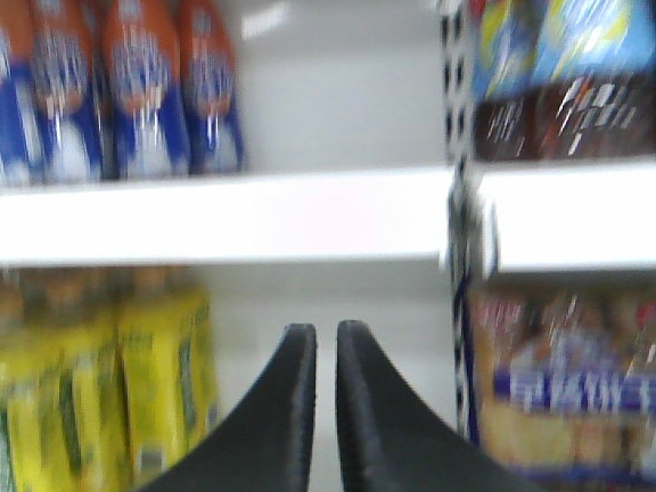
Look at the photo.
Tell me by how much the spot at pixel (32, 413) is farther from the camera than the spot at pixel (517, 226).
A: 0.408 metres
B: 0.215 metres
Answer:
B
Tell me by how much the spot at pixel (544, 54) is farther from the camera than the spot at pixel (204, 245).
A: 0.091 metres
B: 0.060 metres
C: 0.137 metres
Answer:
B
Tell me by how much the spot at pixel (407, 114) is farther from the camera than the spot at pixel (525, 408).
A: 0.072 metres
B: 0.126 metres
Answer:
A
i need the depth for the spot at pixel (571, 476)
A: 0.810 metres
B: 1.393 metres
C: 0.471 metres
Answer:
C
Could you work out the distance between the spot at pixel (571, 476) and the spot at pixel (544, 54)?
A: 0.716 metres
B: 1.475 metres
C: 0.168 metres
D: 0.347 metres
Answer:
D
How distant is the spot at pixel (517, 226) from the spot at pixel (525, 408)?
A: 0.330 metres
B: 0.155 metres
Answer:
A
